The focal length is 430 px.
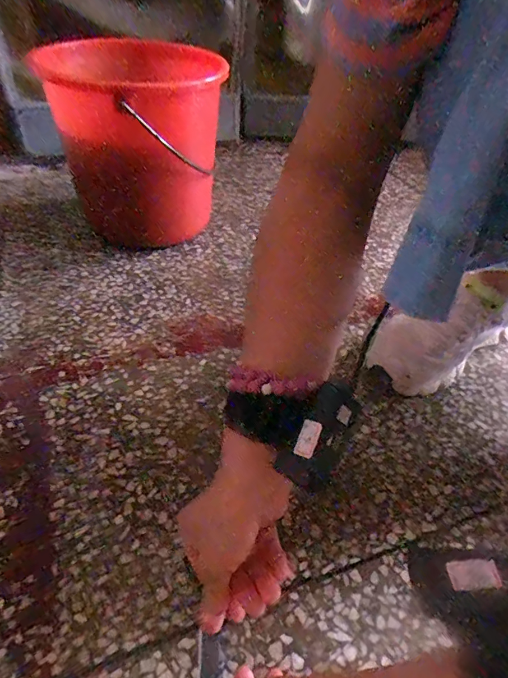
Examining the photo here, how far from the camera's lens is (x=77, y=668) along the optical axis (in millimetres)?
320

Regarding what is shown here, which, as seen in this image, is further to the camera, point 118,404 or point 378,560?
point 118,404

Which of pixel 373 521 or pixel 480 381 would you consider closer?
pixel 373 521

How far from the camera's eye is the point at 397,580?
37.8 centimetres

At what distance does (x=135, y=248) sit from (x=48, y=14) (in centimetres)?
32.5

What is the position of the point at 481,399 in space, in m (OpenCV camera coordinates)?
(0.285, 0.076, 0.534)

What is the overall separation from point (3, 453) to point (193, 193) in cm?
48.7

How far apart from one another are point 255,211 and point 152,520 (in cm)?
61.3

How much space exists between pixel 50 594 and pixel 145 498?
0.340ft

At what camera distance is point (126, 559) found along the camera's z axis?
37.5 centimetres

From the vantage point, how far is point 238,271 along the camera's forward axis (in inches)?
27.12

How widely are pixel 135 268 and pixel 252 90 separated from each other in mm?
657

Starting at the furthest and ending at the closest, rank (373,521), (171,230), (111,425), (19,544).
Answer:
(171,230), (111,425), (373,521), (19,544)

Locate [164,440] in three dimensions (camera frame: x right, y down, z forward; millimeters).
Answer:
(-96, 110, 461)

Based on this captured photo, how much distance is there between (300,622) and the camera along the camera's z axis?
0.35 metres

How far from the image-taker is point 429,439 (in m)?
0.49

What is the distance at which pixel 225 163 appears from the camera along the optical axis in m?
1.05

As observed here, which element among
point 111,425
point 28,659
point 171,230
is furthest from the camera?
point 171,230

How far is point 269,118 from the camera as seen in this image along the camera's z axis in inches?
45.38

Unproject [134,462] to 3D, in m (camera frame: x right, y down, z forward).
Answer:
(-0.123, 0.127, 0.440)

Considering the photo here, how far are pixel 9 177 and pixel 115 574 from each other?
0.85 metres

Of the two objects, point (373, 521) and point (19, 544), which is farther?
point (373, 521)

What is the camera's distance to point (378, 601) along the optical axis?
0.37 meters
